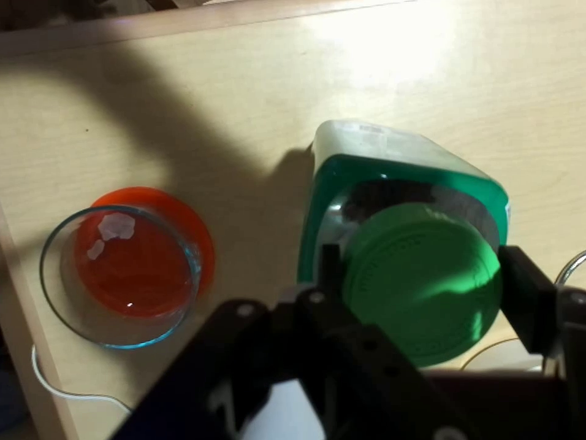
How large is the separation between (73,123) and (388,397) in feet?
1.680

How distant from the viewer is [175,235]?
1.495 ft

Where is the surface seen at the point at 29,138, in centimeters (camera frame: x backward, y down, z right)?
(-51.2, -8.7, -28.0)

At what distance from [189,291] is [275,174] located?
163 mm

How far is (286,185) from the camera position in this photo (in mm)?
509

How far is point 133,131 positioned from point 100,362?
0.287 meters

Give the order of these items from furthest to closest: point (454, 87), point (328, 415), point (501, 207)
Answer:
1. point (454, 87)
2. point (501, 207)
3. point (328, 415)

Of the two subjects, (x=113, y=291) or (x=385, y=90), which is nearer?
(x=385, y=90)

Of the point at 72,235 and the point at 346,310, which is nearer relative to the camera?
the point at 346,310

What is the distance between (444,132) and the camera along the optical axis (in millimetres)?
489

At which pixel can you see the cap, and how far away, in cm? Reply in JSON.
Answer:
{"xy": [421, 288], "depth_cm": 14.3}

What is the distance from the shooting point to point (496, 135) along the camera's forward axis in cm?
48.9

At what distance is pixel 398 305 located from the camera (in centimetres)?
14.4

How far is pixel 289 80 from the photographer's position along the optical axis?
1.581 feet

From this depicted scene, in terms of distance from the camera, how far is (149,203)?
19.88 inches

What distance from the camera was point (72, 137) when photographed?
0.509 metres

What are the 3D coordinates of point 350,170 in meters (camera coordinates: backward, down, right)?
(-0.176, -0.019, 0.023)
